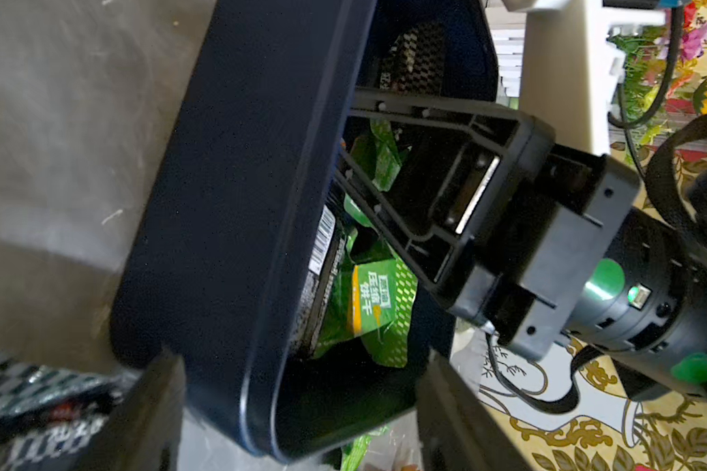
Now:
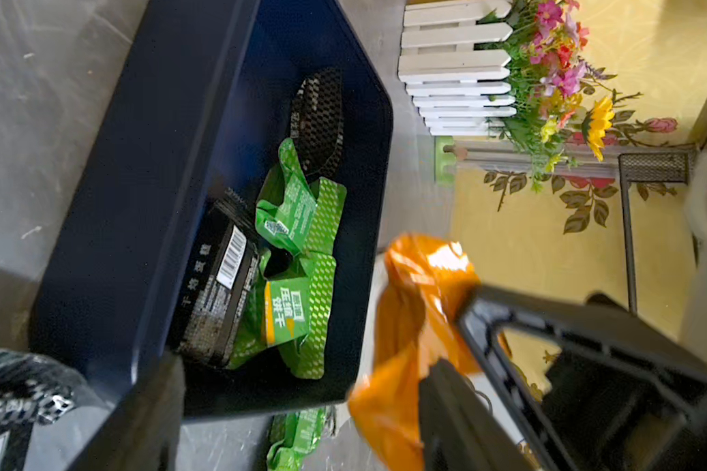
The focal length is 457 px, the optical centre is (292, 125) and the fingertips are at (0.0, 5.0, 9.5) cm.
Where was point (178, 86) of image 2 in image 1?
[286, 45]
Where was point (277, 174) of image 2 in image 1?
[366, 144]
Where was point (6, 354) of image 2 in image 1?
[92, 378]
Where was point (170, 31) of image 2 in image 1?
out of view
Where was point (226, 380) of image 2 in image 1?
[310, 372]
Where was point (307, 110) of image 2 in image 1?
[401, 70]
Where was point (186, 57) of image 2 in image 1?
[295, 7]
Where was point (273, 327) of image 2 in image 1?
[360, 315]
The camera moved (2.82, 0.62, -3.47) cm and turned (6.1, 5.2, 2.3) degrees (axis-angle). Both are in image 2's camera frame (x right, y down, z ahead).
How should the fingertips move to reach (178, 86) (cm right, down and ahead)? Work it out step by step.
In image 1: (286, 45)
Lens distortion: small
Without the rotation = (286, 45) rotated by (-6.1, -5.2, -2.3) degrees = (242, 95)
Disparity in x = 242 - 178 = 64 px
Pixels from centre = 242 - 292 = -50 px
Depth = (focal length * move right - pixels from centre * move ahead) / disparity = (457 * 2.82 - (-50) * (-3.47)) / 64 = (1288.74 - 173.5) / 64 = 1115.24 / 64 = 17.4 cm
Right of the camera = (x - centre x) * depth / focal length = (178 - 292) * 17.4 / 457 = -4.3 cm
Down from the camera = (y - centre y) * depth / focal length = (86 - 125) * 17.4 / 457 = -1.5 cm
From the fingertips = (right, down, depth) - fingertips = (-4.3, -1.5, 17.4) - (0.0, 5.0, 9.5) = (-4.3, -6.5, 7.9) cm
Between the fingers? no
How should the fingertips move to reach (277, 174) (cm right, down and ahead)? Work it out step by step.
In image 1: (366, 144)
Lens distortion: small
Without the rotation = (366, 144) rotated by (-6.1, -5.2, -2.3) degrees = (326, 191)
Disparity in x = 326 - 277 = 49 px
Pixels from centre = 326 - 292 = 34 px
Depth = (focal length * move right - pixels from centre * move ahead) / disparity = (457 * 2.82 - 34 * (-3.47)) / 49 = (1288.74 - (-117.98)) / 49 = 1406.72 / 49 = 28.7 cm
Right of the camera ≈ -1.0 cm
Down from the camera ≈ 2.9 cm
From the fingertips = (right, down, depth) - fingertips = (-1.0, 2.9, 28.7) - (0.0, 5.0, 9.5) = (-1.0, -2.1, 19.2) cm
Between the fingers? no
